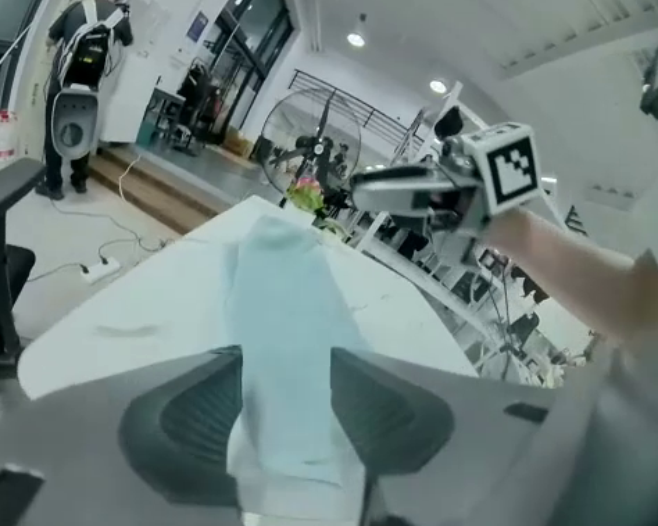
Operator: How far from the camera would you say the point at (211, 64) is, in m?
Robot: Close to 2.61 m.
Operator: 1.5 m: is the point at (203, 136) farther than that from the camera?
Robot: yes
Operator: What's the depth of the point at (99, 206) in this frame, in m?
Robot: It's about 0.96 m away.
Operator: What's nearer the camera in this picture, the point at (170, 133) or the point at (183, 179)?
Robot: The point at (183, 179) is in front.
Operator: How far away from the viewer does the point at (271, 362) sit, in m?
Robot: The point at (271, 362) sits about 0.18 m away.
